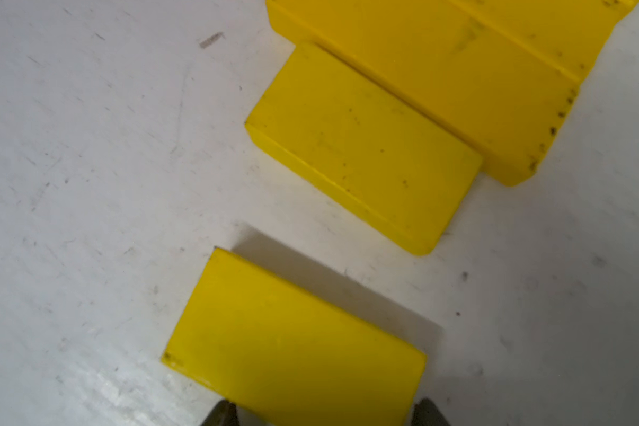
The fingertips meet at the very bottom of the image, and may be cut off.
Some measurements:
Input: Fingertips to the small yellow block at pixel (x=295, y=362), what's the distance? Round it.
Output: 2 centimeters
